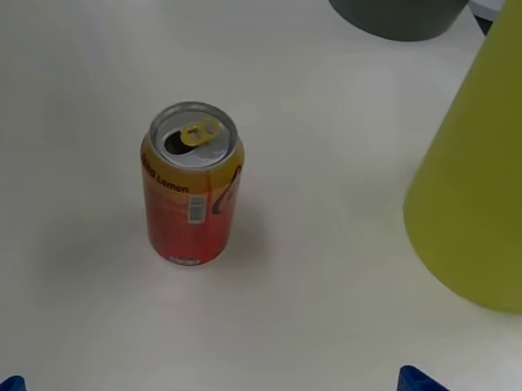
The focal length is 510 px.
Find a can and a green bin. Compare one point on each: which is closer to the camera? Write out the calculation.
Can: at (193, 185), depth: about 30.1 cm
Green bin: at (477, 185), depth: about 33.4 cm
Compare the depths: 30.1 < 33.4
Closer: can
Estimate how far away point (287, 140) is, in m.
0.471
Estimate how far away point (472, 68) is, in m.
0.337
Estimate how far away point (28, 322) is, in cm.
35.9
